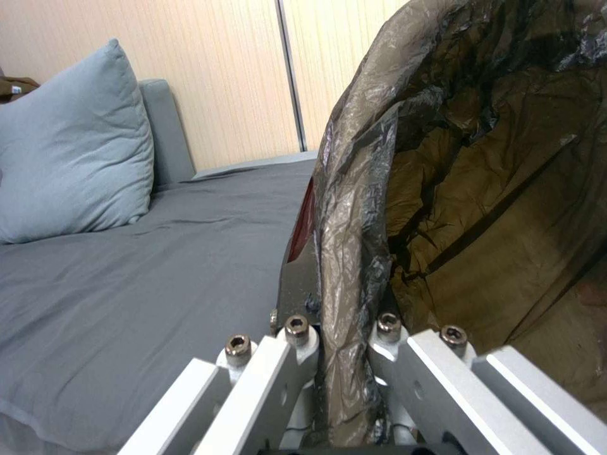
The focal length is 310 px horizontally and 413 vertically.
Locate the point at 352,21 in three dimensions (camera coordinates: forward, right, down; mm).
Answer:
(886, 144, -454)

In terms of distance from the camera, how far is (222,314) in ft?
1.476

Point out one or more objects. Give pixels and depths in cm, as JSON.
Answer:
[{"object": "black bag", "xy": [353, 253], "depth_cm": 10.3}]

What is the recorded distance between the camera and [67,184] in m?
0.933

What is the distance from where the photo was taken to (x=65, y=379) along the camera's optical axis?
0.417 m

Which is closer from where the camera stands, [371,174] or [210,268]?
[371,174]

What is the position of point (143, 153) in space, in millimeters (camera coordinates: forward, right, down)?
(985, -507, -187)

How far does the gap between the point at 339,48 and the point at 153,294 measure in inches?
28.71

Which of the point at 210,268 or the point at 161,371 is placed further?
the point at 210,268

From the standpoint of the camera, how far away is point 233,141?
45.29 inches

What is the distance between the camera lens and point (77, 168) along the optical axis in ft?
3.082

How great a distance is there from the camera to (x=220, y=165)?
47.26 inches

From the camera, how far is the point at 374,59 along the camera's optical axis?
11.4cm

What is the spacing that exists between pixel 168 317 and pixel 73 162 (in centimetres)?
73.5

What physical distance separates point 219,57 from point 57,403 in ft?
2.922

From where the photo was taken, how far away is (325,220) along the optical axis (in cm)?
11.2

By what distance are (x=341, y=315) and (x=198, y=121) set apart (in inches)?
46.55
